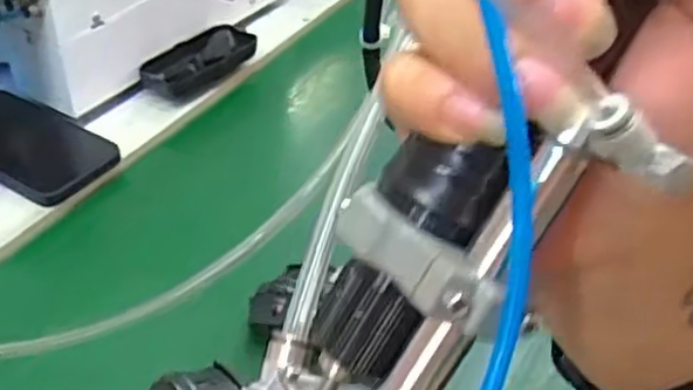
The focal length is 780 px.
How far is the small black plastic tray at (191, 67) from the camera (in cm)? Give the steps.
Opposite edges: (148, 89), (249, 33)
Real size ~ 10.4 cm
Size in pixels = sqrt((249 - 148)**2 + (89 - 33)**2) = 115 px
Distance = focal length * real size / size in pixels = 780 * 10.4 / 115 = 70.5 cm
